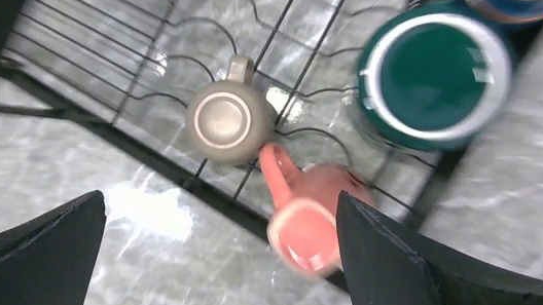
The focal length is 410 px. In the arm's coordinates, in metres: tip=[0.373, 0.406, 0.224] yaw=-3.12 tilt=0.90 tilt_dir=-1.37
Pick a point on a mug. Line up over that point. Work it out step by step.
Mug: pixel (302, 235)
Where the gripper would land: (265, 182)
Error right in the picture ≈ 0.025 m
Error up in the picture ≈ -0.030 m
Picture right, in the arm's axes = (cos(yaw), sin(yaw)) = (cos(-3.12), sin(-3.12)) = (-1.000, -0.022)
Picture up, in the arm's axes = (-sin(yaw), cos(yaw)) = (0.022, -1.000)
Move = error right * picture right + error up * picture up = 0.025 * (-1.000, -0.022) + (-0.030) * (0.022, -1.000) = (-0.026, 0.029) m
Goal = tip + move = (0.373, 0.406) + (-0.026, 0.029) = (0.347, 0.435) m
Distance to move = sqrt((-0.026)^2 + 0.029^2) = 0.039 m
Lined up already (within 0.02 m)? 0.039 >= 0.02, so no
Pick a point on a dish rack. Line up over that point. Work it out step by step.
Dish rack: pixel (122, 9)
Where the gripper would land: (265, 182)
Error right in the picture ≈ -0.148 m
Error up in the picture ≈ 0.155 m
Picture right, in the arm's axes = (cos(yaw), sin(yaw)) = (cos(-3.12), sin(-3.12)) = (-1.000, -0.022)
Picture up, in the arm's axes = (-sin(yaw), cos(yaw)) = (0.022, -1.000)
Move = error right * picture right + error up * picture up = -0.148 * (-1.000, -0.022) + 0.155 * (0.022, -1.000) = (0.151, -0.152) m
Goal = tip + move = (0.373, 0.406) + (0.151, -0.152) = (0.524, 0.254) m
Distance to move = sqrt(0.151^2 + (-0.152)^2) = 0.214 m
Lined up already (within 0.02 m)? 0.214 >= 0.02, so no
